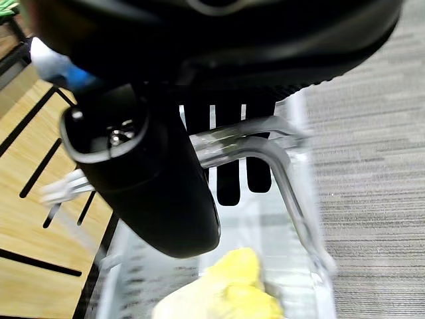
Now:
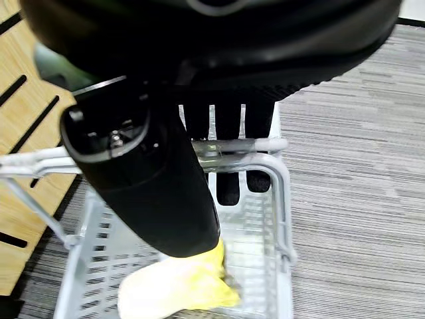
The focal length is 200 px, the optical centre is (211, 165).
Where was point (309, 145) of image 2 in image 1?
[327, 134]
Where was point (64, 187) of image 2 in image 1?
[106, 221]
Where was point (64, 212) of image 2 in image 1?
[111, 242]
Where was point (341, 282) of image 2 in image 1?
[388, 276]
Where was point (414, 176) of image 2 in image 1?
out of view
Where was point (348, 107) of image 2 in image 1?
[366, 83]
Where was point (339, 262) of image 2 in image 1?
[382, 254]
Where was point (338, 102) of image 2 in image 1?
[353, 82]
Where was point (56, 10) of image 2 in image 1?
on the gripper
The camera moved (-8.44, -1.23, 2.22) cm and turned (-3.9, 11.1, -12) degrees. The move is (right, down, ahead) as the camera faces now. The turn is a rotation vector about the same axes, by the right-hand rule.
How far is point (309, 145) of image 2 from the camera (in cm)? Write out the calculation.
Same point in image 1: (327, 134)
Lens distortion: small
With the camera's turn undone = (327, 134) rotated by (3.9, -11.1, 12) degrees = (286, 142)
Parallax in x = 286 - 309 = -23 px
Pixels from centre = 286 - 211 = 75 px
Depth = (focal length * move right - pixels from centre * move ahead) / parallax = (200 * (-8.44) - 75 * 2.22) / (-23) = (-1688 - 166.5) / (-23) = -1854.5 / (-23) = 80.6 cm
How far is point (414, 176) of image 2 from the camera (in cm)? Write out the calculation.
Same point in image 1: out of view, so can't triangulate
Estimated depth ≈ 70.8 cm
